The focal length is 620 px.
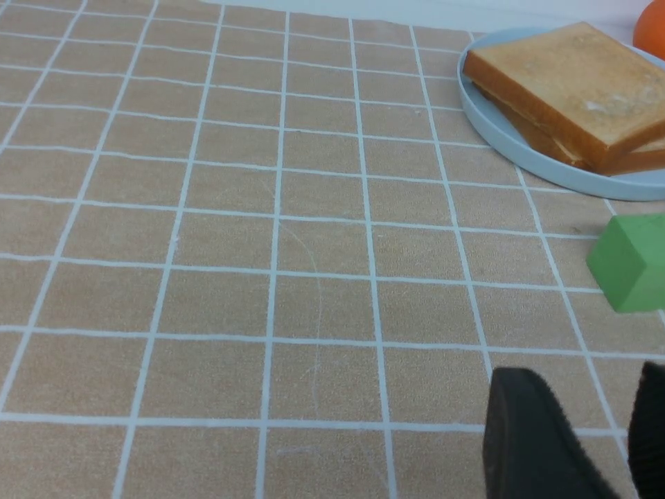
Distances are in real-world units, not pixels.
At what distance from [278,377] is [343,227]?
0.094 metres

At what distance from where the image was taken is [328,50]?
1.439 ft

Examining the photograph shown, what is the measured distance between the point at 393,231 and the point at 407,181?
4.2 cm

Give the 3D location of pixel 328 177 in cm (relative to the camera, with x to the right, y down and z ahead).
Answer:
(-0.2, -3.9, 34.0)

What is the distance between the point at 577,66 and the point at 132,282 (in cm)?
30.0

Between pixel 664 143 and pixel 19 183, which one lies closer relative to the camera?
pixel 19 183

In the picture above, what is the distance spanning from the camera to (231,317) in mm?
266

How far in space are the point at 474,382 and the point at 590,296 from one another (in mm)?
87

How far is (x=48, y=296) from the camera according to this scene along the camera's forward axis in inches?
10.27

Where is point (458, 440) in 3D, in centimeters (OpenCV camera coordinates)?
(4.9, 7.3, 23.9)

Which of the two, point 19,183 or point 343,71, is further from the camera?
point 343,71

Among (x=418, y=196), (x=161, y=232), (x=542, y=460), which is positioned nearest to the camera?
(x=542, y=460)

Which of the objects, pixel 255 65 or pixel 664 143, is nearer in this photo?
pixel 664 143

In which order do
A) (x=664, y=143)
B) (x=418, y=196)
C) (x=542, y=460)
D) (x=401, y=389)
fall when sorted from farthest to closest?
(x=664, y=143), (x=418, y=196), (x=401, y=389), (x=542, y=460)

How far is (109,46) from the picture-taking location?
1.319ft

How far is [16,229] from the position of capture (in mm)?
284

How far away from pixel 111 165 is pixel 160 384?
135 millimetres

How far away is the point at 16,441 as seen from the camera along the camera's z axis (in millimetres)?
217

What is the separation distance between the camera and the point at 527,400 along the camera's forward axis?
10.0 cm

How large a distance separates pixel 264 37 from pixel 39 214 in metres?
0.214

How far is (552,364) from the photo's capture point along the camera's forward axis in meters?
0.271

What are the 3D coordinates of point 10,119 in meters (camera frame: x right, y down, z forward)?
(-0.170, -0.069, 0.337)

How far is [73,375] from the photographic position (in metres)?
0.237
